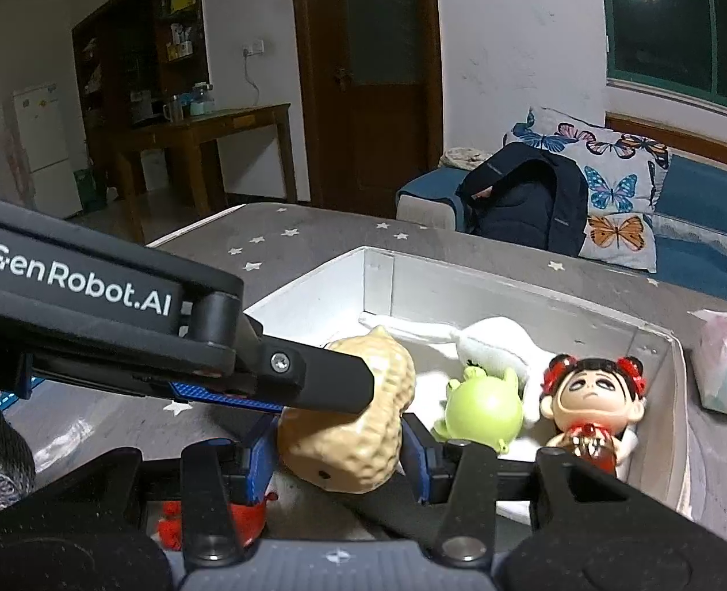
Question: Next, the distance between the surface at 558,159 and the surface at 595,532. (Unit: inches)
Answer: 50.7 in

Question: what depth is the surface at 408,282 at
(Unit: inches)
Answer: 14.7 in

Question: What's the difference between how far the surface at 457,98 is and how far the surface at 558,159 is from the camera, in inches?
Answer: 29.6 in

Question: Quick one: depth of the surface at 609,373, in inches?
Answer: 9.2 in

Question: Give the depth of the surface at 595,532 relative to the camera. (Unit: inches)
Answer: 2.1 in

